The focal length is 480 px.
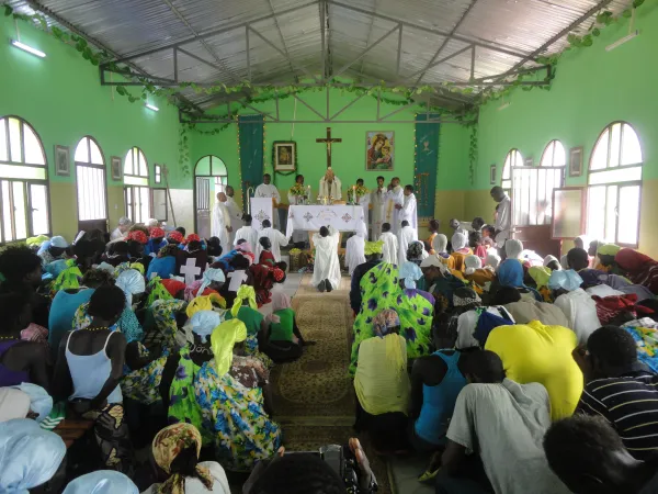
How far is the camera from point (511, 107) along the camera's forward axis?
10906mm

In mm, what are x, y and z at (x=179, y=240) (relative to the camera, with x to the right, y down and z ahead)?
(-2039, -82, 6492)

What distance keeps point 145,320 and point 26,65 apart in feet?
16.8

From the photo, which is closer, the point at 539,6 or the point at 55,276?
the point at 55,276

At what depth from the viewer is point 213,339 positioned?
2.59 m

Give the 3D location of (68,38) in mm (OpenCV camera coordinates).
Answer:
(-4115, -3284, 7531)

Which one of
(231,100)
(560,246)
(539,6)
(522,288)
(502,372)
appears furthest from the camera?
(231,100)

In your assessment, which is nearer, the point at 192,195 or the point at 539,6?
the point at 539,6

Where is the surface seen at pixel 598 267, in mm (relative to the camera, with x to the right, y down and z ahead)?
(2820, 212, 4992)

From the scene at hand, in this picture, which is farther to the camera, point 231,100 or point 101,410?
point 231,100

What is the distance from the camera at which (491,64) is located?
9977 mm

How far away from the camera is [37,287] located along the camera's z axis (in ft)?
12.9

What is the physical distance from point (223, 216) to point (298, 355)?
22.3 ft

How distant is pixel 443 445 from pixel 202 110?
1311 cm

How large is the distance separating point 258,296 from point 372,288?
1.64 metres

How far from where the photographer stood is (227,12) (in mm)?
8328

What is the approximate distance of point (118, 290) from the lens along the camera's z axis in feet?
9.01

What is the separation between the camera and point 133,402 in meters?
3.08

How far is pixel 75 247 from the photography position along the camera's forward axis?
16.3 ft

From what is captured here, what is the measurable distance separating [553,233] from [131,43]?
806 cm

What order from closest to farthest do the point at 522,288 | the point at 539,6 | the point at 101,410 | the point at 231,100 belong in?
the point at 101,410, the point at 522,288, the point at 539,6, the point at 231,100

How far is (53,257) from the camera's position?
5242 mm

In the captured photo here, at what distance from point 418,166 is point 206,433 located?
12.4 m
